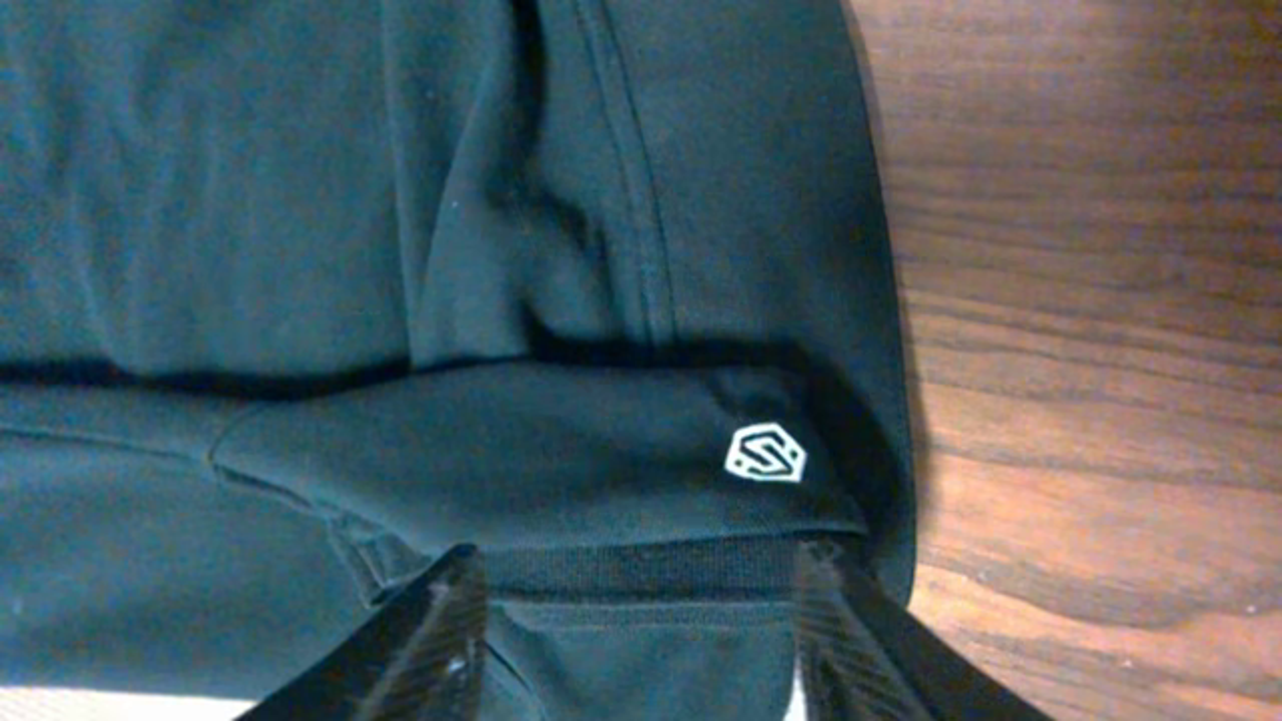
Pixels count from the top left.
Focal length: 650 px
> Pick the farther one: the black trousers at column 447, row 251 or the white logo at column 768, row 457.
black trousers
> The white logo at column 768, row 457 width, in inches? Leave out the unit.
0.7
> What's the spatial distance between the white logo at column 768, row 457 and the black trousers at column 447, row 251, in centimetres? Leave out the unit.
10.6
